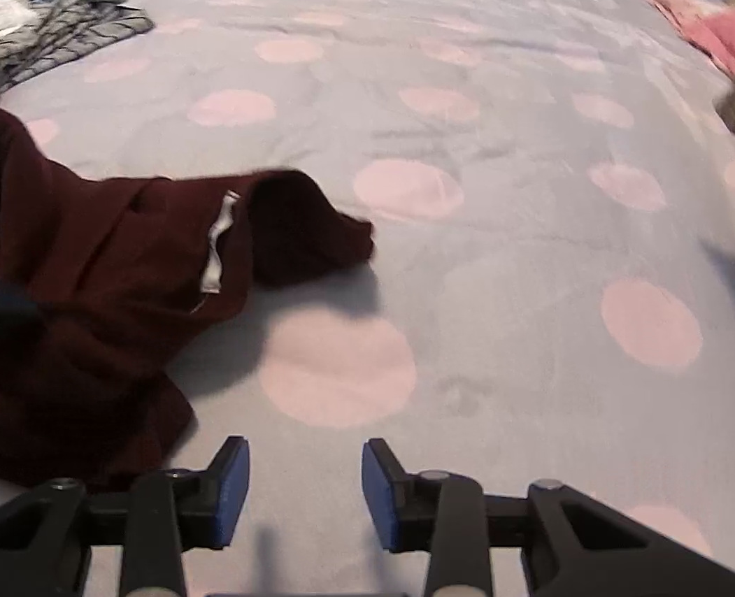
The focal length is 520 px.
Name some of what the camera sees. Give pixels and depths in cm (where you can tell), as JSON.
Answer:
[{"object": "white label", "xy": [212, 275], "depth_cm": 23.3}, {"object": "dark maroon garment", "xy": [92, 302]}]

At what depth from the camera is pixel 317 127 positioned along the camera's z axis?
1.304ft

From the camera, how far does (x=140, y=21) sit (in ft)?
1.832

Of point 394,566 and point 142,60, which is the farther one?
point 142,60

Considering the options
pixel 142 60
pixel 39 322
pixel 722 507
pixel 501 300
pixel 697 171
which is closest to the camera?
pixel 39 322

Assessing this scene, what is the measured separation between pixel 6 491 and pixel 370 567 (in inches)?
6.38

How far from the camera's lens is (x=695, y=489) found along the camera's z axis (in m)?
0.210

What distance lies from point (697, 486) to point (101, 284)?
0.984 ft

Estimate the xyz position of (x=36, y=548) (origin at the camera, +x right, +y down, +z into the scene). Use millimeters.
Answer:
(-45, 35, 56)

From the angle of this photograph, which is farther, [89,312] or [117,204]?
[117,204]

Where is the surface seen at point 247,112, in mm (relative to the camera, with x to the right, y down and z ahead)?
(-98, -157, 412)

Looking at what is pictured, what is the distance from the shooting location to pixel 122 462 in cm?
19.0

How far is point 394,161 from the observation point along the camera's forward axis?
0.370m

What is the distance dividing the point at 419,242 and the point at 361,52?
0.319m

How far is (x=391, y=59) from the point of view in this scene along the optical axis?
0.513 metres

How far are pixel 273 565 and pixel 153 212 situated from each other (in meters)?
0.171

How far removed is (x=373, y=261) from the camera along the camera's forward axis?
0.971ft

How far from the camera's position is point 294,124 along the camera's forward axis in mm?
400
